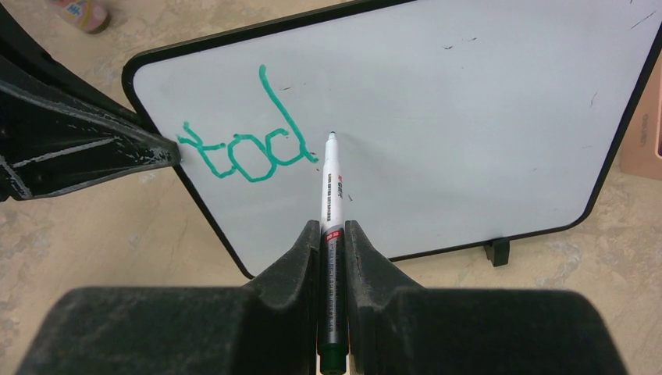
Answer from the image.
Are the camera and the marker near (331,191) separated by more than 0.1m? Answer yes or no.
Yes
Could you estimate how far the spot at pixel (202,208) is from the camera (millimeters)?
Approx. 246mm
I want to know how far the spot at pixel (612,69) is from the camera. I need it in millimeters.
Approx. 196mm
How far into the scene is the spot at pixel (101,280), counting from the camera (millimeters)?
Approx. 349mm
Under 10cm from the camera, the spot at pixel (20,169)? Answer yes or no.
No
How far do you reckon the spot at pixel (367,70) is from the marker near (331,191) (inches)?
Approx. 3.0in
